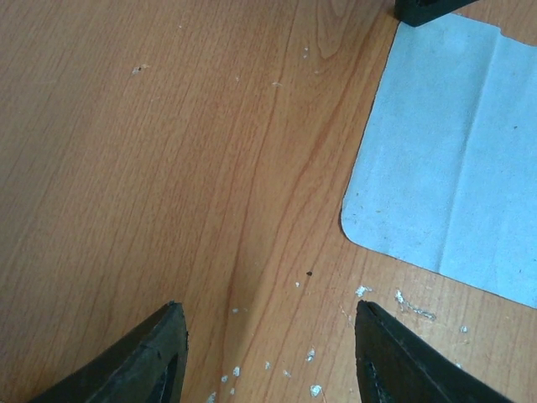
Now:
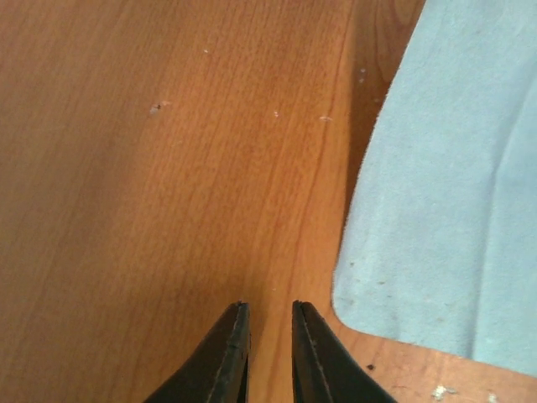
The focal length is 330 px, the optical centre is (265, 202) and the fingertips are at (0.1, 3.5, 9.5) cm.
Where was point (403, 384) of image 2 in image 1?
[334, 286]
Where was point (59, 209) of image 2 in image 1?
[51, 149]
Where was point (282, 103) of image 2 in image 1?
[242, 71]
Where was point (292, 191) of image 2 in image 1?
[249, 139]
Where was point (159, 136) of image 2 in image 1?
[139, 92]
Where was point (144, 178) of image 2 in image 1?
[127, 125]
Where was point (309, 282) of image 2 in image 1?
[262, 209]
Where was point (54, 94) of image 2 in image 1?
[47, 54]
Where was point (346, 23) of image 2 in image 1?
[293, 11]
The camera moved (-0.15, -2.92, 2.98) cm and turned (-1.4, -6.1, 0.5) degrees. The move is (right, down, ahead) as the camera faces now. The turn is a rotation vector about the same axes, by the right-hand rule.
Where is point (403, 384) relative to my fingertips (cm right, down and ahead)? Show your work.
In image 1: (334, 286)
Lens distortion: small
Corrected for the turn = (334, 286) rotated by (1.4, 6.1, -0.5) degrees = (372, 279)
Parallax in y = 279 − 384 = -105 px
Pixels from centre = 279 − 202 = 77 px
Depth = (focal length × move down − pixels from centre × move ahead) / parallax = (330 × (-2.92) − 77 × 2.98) / (-105) = (-963.6 − 229.46) / (-105) = -1193.06 / (-105) = 11.4 cm
Right of the camera = (x − centre x) × depth / focal length = (403 − 265) × 11.4 / 330 = 4.8 cm
Down from the camera = (y − centre y) × depth / focal length = (384 − 202) × 11.4 / 330 = 6.3 cm
Offset = (right, down, depth) − fingertips = (4.8, 6.3, 11.4) − (0.1, 3.5, 9.5) = (4.7, 2.8, 1.9) cm
Is that point where the fingertips would close? no
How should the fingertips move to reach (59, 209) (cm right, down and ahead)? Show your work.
In image 1: (51, 149)
Lens distortion: small
Corrected for the turn = (51, 149) rotated by (1.4, 6.1, -0.5) degrees = (97, 146)
Parallax in y = 146 − 209 = -63 px
Pixels from centre = 146 − 202 = -56 px
Depth = (focal length × move down − pixels from centre × move ahead) / parallax = (330 × (-2.92) − (-56) × 2.98) / (-63) = (-963.6 − (-166.88)) / (-63) = -796.72 / (-63) = 12.6 cm
Right of the camera = (x − centre x) × depth / focal length = (59 − 265) × 12.6 / 330 = -7.9 cm
Down from the camera = (y − centre y) × depth / focal length = (209 − 202) × 12.6 / 330 = 0.3 cm
Offset = (right, down, depth) − fingertips = (-7.9, 0.3, 12.6) − (0.1, 3.5, 9.5) = (-8.0, -3.2, 3.1) cm
Is that point where the fingertips would close? no
